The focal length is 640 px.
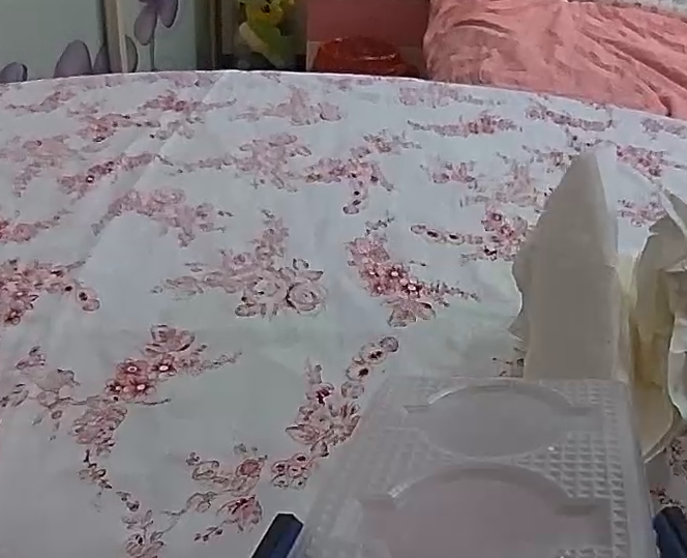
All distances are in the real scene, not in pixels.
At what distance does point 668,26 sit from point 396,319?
1.970 meters

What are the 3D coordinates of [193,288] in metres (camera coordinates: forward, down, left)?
(0.259, 0.003, 0.062)

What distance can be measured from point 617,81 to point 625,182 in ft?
3.490

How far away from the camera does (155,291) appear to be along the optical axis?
10.14 inches

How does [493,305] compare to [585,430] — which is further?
[493,305]

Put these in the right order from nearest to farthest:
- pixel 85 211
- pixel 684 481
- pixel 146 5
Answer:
1. pixel 684 481
2. pixel 85 211
3. pixel 146 5

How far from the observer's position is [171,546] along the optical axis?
0.551 ft

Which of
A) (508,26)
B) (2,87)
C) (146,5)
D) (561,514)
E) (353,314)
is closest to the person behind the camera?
(561,514)

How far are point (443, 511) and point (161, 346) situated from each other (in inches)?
6.13

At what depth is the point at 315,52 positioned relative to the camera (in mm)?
2045

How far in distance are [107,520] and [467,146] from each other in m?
0.282

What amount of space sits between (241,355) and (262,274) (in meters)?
0.047

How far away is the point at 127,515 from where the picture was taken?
0.176 m

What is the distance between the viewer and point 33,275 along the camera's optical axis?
10.53 inches

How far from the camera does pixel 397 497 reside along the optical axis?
0.108 meters

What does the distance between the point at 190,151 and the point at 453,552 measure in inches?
12.00

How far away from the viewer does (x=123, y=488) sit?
0.183 m

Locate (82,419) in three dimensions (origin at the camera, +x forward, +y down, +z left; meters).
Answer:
(0.205, 0.045, 0.092)

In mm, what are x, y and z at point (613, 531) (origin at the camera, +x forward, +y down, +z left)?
(92, 41, -43)

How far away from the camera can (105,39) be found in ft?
5.235

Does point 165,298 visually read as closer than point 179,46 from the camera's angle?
Yes

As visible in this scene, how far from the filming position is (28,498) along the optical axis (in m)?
0.179

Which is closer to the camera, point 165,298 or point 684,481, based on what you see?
point 684,481
